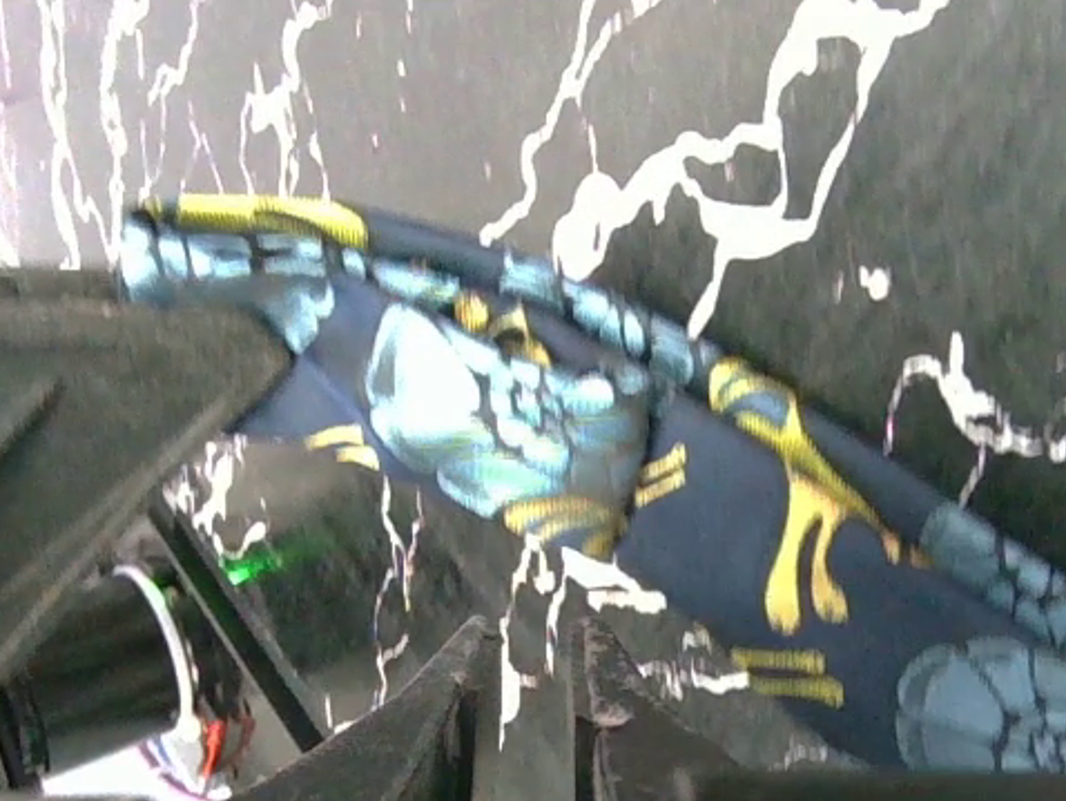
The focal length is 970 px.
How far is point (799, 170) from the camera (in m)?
0.14
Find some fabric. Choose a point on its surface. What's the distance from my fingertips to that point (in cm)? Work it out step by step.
Where the fingertips would meet: at (528, 640), depth ≈ 14.9 cm
Fabric: at (496, 382), depth ≈ 14.9 cm
Forward = object depth - fingertip depth = 14.9 - 14.9 = 0.0 cm
Right of the fingertips ≈ -0.5 cm
Down from the fingertips ≈ -3.9 cm
Distance = √(forward² + right² + down²) = √(0.0² + (-0.5)² + (-3.9)²) = 3.9 cm
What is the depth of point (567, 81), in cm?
16.5
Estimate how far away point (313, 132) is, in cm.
22.5
